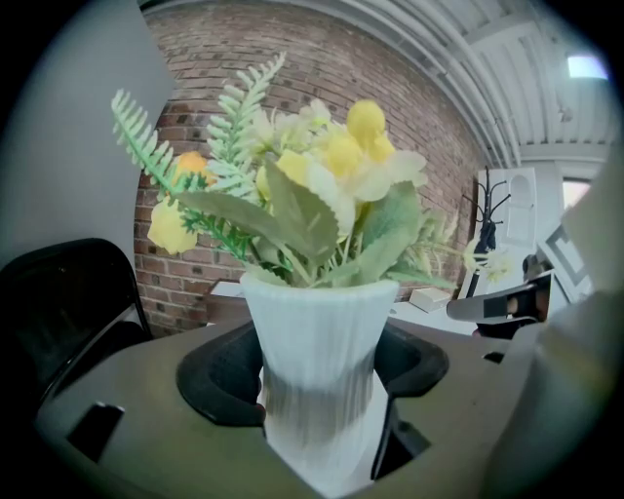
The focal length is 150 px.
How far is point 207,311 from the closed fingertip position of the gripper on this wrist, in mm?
415

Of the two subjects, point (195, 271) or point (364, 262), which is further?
point (195, 271)

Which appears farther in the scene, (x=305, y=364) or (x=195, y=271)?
(x=195, y=271)

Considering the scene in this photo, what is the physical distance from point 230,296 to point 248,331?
0.377 meters

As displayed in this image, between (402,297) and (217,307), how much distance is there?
89.1 centimetres

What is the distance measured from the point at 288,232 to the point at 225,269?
512 millimetres

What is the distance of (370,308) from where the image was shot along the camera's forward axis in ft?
0.161

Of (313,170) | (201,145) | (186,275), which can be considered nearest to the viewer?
(313,170)

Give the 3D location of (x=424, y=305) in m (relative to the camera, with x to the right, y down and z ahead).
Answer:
(0.580, 0.300, 0.638)

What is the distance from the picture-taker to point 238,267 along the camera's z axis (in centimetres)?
47.4

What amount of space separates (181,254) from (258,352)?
541 millimetres

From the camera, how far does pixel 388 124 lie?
54.2 centimetres

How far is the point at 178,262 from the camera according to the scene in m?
0.404

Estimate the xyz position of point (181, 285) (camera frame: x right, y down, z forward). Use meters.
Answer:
(-0.475, 0.132, 0.418)

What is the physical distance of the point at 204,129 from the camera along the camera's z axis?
34.6 centimetres

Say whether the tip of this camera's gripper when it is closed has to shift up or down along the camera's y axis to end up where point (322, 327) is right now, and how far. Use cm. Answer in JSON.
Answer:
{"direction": "up", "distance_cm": 2.6}

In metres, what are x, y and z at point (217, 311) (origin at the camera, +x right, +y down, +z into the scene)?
(-0.273, 0.180, 0.358)

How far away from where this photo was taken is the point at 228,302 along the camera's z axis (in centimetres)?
36.2

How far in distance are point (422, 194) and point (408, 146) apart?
27.0 cm

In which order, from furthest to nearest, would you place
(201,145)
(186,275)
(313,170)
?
(186,275)
(201,145)
(313,170)

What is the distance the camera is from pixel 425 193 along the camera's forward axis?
68.8 centimetres

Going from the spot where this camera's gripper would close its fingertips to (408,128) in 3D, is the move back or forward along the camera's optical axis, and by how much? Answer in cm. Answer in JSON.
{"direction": "forward", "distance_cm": 47.0}

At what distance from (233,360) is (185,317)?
25.44 inches

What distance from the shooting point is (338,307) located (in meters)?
0.045

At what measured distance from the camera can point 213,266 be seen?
1.463 feet

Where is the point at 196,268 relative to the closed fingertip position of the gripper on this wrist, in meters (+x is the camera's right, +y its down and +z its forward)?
(-0.414, 0.016, 0.318)

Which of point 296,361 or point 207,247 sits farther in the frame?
point 207,247
